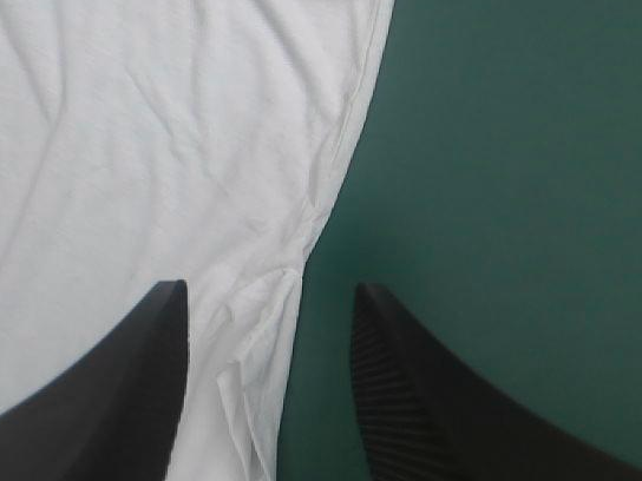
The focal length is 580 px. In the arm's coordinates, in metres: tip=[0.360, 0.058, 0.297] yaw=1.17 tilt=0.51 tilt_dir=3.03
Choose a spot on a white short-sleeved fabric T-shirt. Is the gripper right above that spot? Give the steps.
White short-sleeved fabric T-shirt: pixel (129, 94)
Going straight down, the gripper lands at: (322, 274)
Error right in the picture ≈ -0.119 m
Error up in the picture ≈ 0.106 m
Picture right, in the arm's axes = (cos(yaw), sin(yaw)) = (cos(1.17), sin(1.17)) = (0.390, 0.921)
Picture up, in the arm's axes = (-sin(yaw), cos(yaw)) = (-0.921, 0.390)
Move = error right × picture right + error up × picture up = -0.119 × (0.390, 0.921) + 0.106 × (-0.921, 0.390) = (-0.144, -0.068) m
Target = tip + move = (0.360, 0.058) + (-0.144, -0.068) = (0.216, -0.010) m
Length of the move = √((-0.144)² + (-0.068)²) = 0.159 m
Lined up (within 0.02 m)? 0.159 ≥ 0.02, so no
